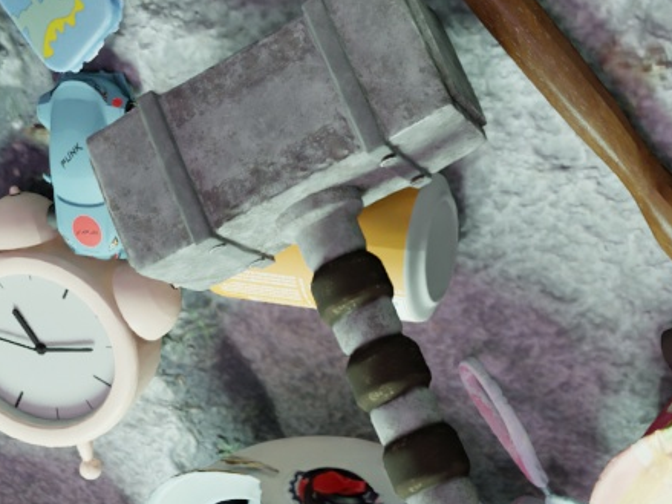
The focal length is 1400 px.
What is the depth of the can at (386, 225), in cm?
75.3
